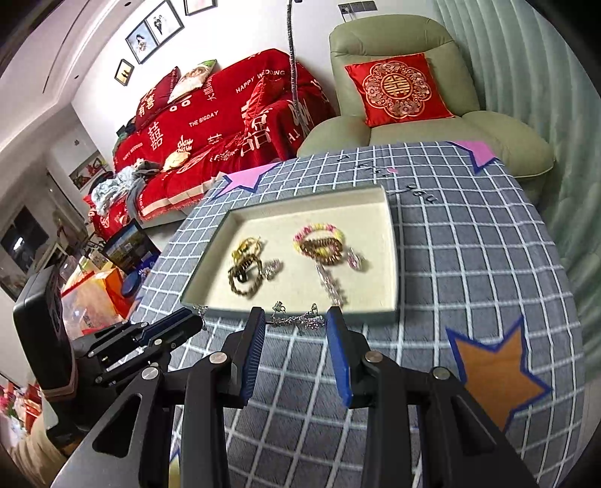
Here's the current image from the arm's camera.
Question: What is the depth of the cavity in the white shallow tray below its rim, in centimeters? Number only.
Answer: 2.8

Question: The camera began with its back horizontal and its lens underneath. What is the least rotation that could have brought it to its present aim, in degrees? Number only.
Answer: 48

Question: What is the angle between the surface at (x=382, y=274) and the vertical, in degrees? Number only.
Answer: 90

